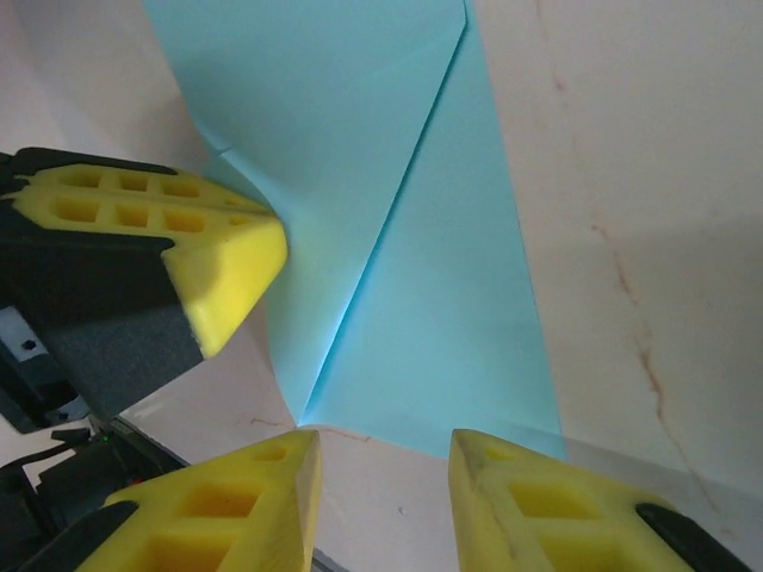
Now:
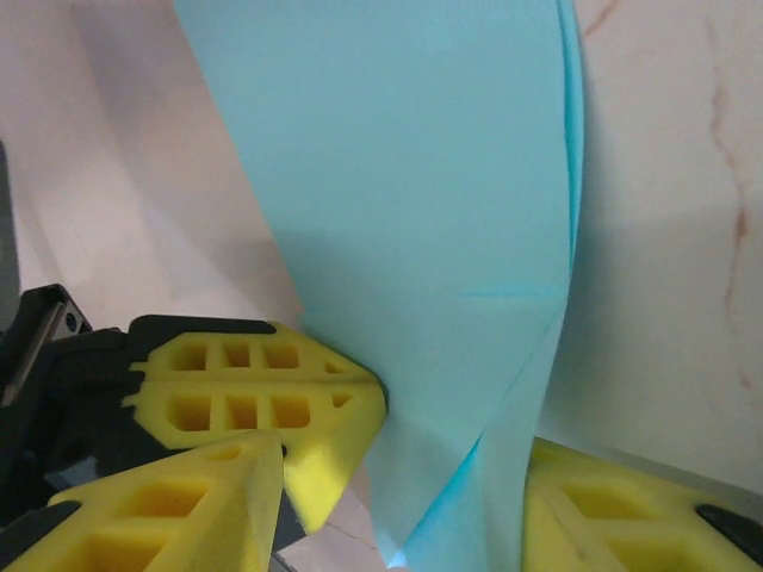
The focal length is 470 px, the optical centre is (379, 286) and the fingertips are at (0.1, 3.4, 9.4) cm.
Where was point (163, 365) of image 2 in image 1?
[52, 179]
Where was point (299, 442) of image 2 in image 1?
[187, 238]
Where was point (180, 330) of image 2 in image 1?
[74, 161]
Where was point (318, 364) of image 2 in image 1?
[218, 198]
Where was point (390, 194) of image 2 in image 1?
out of view
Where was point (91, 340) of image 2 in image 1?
out of view
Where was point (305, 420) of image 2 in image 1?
[198, 228]
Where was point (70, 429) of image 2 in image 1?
out of view
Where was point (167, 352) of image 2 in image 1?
[58, 172]
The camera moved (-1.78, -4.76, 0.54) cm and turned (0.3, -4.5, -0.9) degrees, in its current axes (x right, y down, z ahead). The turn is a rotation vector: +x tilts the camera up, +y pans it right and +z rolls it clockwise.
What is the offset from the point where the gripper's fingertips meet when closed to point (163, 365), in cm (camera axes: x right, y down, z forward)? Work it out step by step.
Match in image 1: (52, 179)
Lens distortion: small
Without the rotation = (52, 179) rotated by (-0.3, 4.5, 0.9) degrees = (106, 182)
Shift in y = 182 − 365 = -183 px
Pixels from centre = 182 − 286 = -104 px
Depth = (focal length × move down − pixels from centre × move ahead) ÷ shift = (470 × (-4.76) − (-104) × 0.54) ÷ (-183) = (-2237.2 − (-56.16)) ÷ (-183) = -2181.04 ÷ (-183) = 11.9 cm
Right of the camera = (x − centre x) × depth ÷ focal length = (163 − 379) × 11.9 ÷ 470 = -5.5 cm
Down from the camera = (y − centre y) × depth ÷ focal length = (365 − 286) × 11.9 ÷ 470 = 2.0 cm
From the fingertips = (right, down, depth) − fingertips = (-5.5, 2.0, 11.9) − (0.1, 3.4, 9.4) = (-5.6, -1.4, 2.5) cm
Between the fingers? no
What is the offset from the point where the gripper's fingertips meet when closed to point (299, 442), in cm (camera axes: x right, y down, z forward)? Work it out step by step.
Match in image 1: (187, 238)
Lens distortion: small
Without the rotation = (187, 238) rotated by (-0.3, 4.5, 0.9) degrees = (230, 239)
Shift in y = 239 − 442 = -203 px
Pixels from centre = 239 − 286 = -47 px
Depth = (focal length × move down − pixels from centre × move ahead) ÷ shift = (470 × (-4.76) − (-47) × 0.54) ÷ (-203) = (-2237.2 − (-25.38)) ÷ (-203) = -2211.82 ÷ (-203) = 10.9 cm
Right of the camera = (x − centre x) × depth ÷ focal length = (299 − 379) × 10.9 ÷ 470 = -1.9 cm
Down from the camera = (y − centre y) × depth ÷ focal length = (442 − 286) × 10.9 ÷ 470 = 3.6 cm
From the fingertips = (right, down, depth) − fingertips = (-1.9, 3.6, 10.9) − (0.1, 3.4, 9.4) = (-2.0, 0.2, 1.5) cm
Between the fingers? maybe
